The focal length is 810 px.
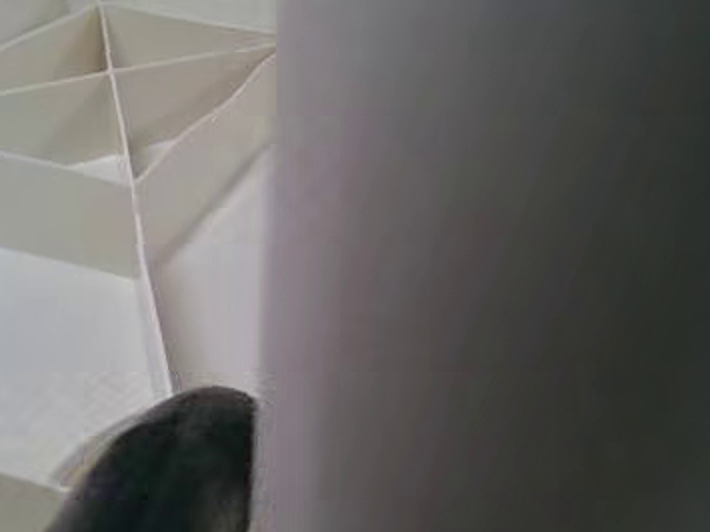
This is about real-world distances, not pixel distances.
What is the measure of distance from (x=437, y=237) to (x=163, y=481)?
0.032 m

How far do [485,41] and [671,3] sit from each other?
1.7 cm

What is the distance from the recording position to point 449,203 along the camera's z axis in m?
0.061

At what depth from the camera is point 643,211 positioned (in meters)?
0.047

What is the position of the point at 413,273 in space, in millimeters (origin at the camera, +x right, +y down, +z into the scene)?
(5, 1, 65)

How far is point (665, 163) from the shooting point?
4.7 cm

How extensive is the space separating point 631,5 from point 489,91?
13mm

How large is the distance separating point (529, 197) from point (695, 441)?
0.068ft

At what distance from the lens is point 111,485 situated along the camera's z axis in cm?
6.7

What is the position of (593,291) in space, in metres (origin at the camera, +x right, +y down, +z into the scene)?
(0.015, 0.002, 0.050)

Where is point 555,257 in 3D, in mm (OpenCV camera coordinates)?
(12, 0, 50)

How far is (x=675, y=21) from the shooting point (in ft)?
0.150

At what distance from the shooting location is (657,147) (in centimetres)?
4.6

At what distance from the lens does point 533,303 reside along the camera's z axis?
52 millimetres

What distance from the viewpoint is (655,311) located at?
0.164 ft

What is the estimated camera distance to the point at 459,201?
59 millimetres
